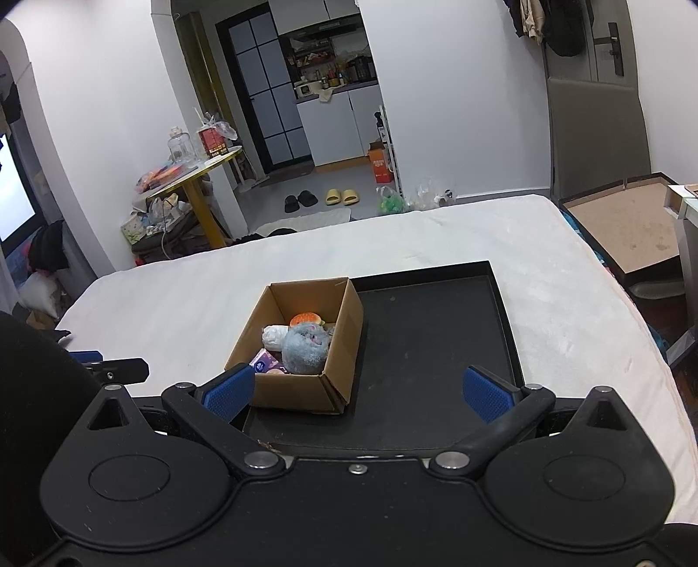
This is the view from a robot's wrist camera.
1. Roughly how much farther back than the spot at pixel (155, 337) is the spot at pixel (117, 207)?
roughly 0.77 m
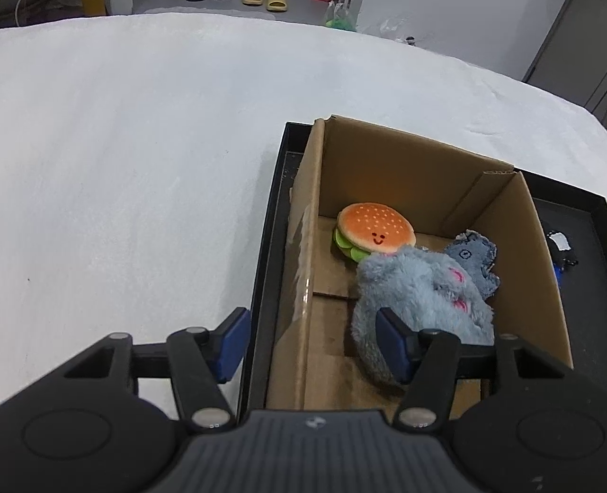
2. Roughly how much farther back than the spot at pixel (69, 219) is the spot at pixel (262, 100)?
roughly 0.12 m
